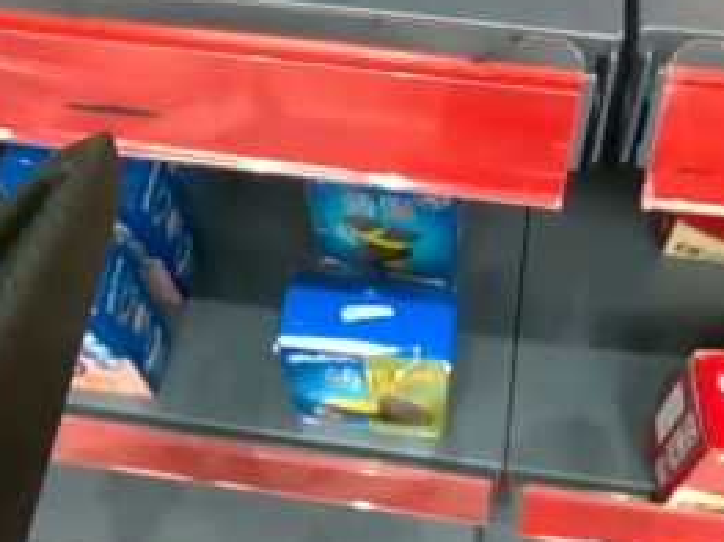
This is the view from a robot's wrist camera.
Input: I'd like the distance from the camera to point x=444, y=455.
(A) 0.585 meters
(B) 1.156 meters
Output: A
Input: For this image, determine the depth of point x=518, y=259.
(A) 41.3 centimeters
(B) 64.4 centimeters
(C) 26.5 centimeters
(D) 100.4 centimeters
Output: B
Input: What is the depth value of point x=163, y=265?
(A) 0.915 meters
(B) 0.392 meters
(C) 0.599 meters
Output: C
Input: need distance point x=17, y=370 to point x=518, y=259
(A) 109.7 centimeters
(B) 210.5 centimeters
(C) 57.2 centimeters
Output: C
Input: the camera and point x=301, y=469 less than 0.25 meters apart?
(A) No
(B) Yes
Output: A
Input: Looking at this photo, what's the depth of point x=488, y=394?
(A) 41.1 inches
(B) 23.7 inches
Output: B
